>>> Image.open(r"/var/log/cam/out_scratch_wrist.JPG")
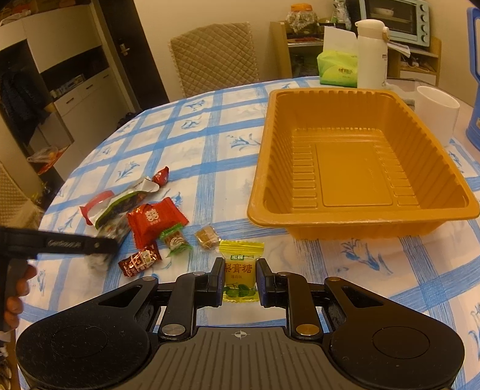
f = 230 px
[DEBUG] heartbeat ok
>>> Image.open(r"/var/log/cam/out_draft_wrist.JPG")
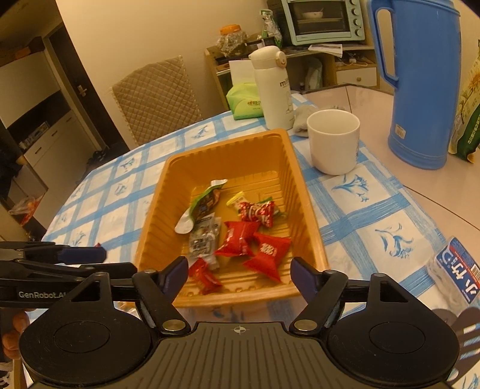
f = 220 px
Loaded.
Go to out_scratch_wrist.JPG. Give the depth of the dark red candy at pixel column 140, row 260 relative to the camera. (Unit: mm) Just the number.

225

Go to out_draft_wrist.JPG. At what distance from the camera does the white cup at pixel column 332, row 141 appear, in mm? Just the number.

284

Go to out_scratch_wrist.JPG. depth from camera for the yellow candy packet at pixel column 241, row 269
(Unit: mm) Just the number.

134

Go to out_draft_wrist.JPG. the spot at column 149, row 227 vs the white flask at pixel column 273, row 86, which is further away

white flask at pixel column 273, row 86

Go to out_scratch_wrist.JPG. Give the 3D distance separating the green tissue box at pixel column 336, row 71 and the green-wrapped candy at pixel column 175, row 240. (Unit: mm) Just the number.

523

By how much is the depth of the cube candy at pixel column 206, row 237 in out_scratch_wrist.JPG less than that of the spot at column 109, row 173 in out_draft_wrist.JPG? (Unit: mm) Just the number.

355

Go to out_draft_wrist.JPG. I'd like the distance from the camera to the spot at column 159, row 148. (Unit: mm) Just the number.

580

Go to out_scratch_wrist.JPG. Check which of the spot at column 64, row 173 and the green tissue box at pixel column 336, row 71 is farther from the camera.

spot at column 64, row 173

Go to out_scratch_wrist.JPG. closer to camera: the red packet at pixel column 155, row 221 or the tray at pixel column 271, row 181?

tray

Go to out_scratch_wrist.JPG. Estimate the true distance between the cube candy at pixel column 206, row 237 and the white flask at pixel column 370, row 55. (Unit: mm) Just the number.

459

